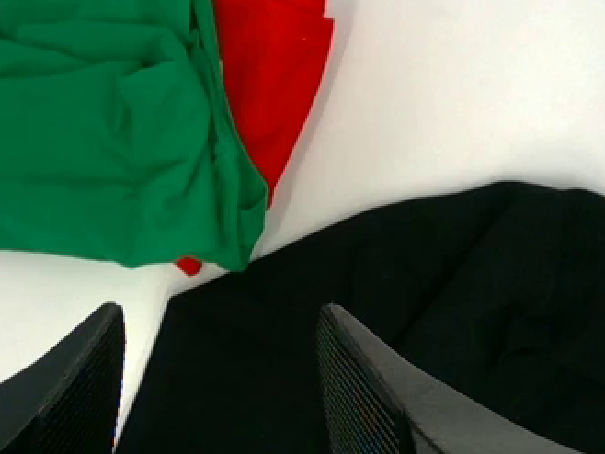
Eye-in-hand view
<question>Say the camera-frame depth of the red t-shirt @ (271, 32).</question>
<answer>I'd say 18 in.</answer>
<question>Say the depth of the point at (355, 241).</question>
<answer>I'd say 19 in.</answer>
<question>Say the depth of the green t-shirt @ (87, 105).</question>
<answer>I'd say 18 in.</answer>
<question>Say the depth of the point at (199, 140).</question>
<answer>I'd say 18 in.</answer>
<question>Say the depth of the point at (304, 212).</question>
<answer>I'd say 20 in.</answer>
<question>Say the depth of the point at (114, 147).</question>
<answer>I'd say 19 in.</answer>
